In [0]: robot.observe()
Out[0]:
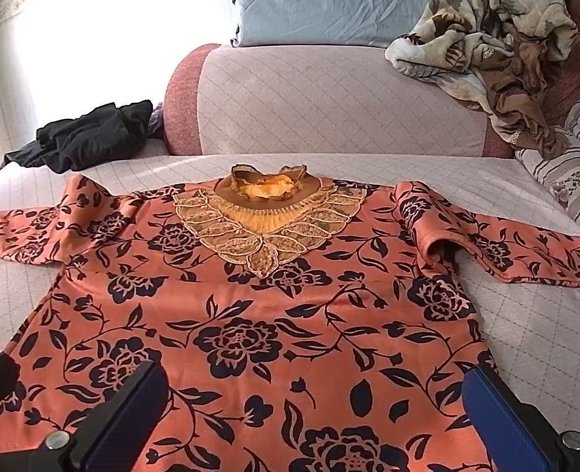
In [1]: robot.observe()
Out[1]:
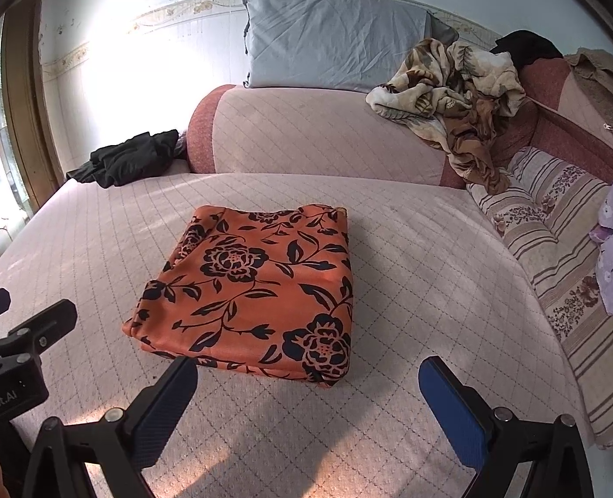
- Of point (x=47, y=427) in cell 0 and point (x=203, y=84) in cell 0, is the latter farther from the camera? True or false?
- True.
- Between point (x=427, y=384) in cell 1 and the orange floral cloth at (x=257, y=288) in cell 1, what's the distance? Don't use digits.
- Two hundred twelve millimetres.
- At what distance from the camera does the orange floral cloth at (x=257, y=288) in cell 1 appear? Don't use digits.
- Two hundred seventy-eight millimetres.
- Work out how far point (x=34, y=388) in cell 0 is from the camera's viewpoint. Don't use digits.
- Two hundred thirty-nine millimetres.
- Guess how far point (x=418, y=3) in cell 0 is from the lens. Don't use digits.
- Six hundred ninety-five millimetres.
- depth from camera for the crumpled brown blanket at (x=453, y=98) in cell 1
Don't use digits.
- Five hundred eighty-three millimetres.
